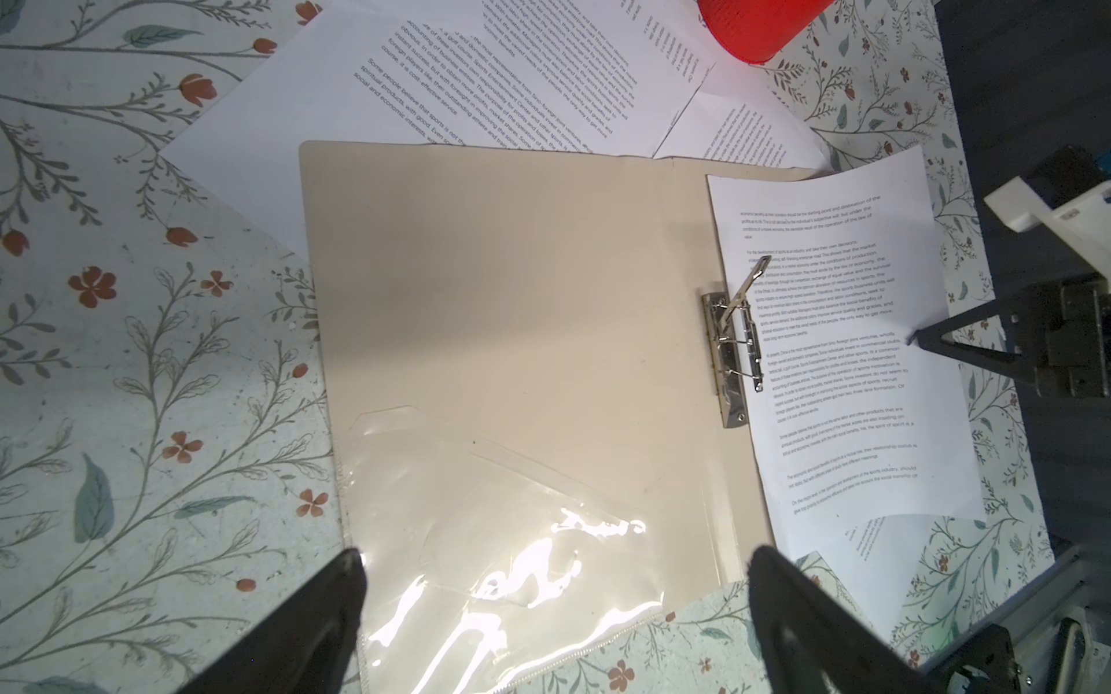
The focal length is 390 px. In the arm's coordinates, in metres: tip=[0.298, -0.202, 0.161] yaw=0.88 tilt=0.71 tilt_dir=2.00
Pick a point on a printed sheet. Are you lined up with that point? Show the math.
Printed sheet: at (841, 360)
Going straight down, the gripper lands at: (462, 481)
Gap right in the image ≈ 0.343 m
Gap up in the image ≈ 0.083 m
Image right, in the arm's axes = (cos(yaw), sin(yaw)) = (cos(0.88), sin(0.88)) = (0.637, 0.771)
Image up, in the arm's axes = (-sin(yaw), cos(yaw)) = (-0.771, 0.637)
Move = gap right · image right + gap up · image up = 0.343 · (0.637, 0.771) + 0.083 · (-0.771, 0.637) = (0.154, 0.317) m
Goal = tip + move = (0.298, -0.202) + (0.154, 0.317) = (0.452, 0.115) m
Length of the move = √(0.154² + 0.317²) = 0.352 m
Lined up (within 0.02 m)? 0.352 ≥ 0.02, so no
